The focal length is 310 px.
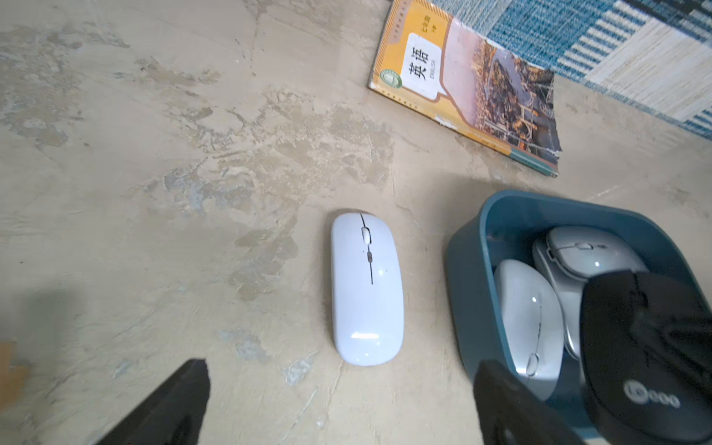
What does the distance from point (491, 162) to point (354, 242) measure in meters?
0.219

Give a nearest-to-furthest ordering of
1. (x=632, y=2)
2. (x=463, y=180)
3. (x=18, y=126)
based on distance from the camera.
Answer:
(x=18, y=126) < (x=463, y=180) < (x=632, y=2)

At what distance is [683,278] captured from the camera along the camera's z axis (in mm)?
312

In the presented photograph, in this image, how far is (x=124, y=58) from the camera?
252 millimetres

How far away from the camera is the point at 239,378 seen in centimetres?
20.3

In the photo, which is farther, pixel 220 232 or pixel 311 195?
pixel 311 195

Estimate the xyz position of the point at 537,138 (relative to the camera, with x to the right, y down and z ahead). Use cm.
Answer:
(22.8, -10.0, 38.8)

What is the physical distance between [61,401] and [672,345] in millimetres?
331

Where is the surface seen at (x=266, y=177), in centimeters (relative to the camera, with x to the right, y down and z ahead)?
(-7.7, -3.7, 25.9)

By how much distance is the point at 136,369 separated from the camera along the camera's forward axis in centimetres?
18.6

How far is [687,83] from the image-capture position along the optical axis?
54.9 centimetres

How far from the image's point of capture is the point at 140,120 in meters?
0.239

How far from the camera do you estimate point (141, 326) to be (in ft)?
0.636

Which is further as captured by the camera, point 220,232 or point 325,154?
point 325,154

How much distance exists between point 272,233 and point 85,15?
25.3 centimetres

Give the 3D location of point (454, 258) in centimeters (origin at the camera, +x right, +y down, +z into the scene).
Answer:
(8.4, 2.8, 27.0)

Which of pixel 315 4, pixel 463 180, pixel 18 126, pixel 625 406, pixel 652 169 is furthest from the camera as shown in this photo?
pixel 652 169

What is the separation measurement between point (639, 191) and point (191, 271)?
1.902 ft

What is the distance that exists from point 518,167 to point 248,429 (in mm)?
369

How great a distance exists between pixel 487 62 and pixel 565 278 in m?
0.285

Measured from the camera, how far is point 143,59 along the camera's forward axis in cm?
25.8

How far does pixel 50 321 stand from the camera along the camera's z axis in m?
0.179

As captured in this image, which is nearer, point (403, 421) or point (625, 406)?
point (625, 406)
